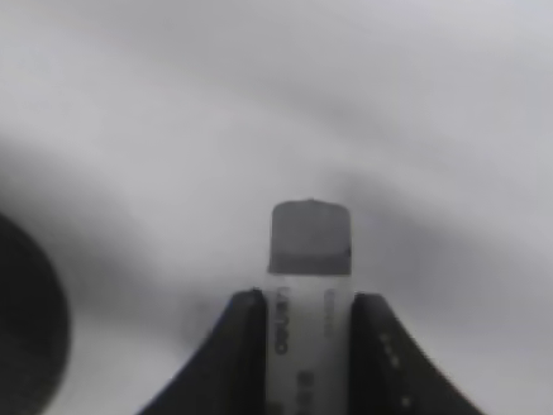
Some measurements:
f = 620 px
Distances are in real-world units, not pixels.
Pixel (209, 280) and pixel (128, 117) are 5.2 centimetres apart.
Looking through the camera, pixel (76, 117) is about 17.9 centimetres away.
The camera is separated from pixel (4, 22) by 17.8 centimetres.
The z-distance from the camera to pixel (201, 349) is 9.7 centimetres.
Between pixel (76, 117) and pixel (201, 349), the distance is 10.5 centimetres.
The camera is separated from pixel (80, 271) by 18.0 centimetres.
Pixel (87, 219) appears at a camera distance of 17.9 centimetres.
